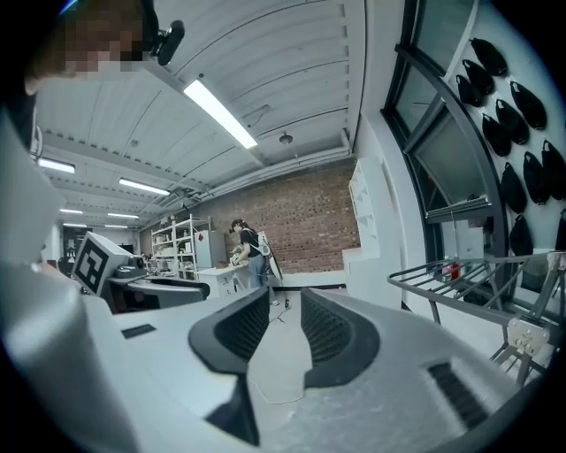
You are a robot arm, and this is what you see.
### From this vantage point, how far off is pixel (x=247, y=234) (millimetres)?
2100 millimetres

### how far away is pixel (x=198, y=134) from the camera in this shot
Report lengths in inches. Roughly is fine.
67 inches

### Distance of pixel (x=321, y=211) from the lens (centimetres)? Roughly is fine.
258 centimetres

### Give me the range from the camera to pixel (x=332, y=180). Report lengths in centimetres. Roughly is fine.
255 centimetres

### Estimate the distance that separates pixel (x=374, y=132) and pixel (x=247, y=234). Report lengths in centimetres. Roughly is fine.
235 centimetres

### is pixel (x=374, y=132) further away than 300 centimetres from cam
No

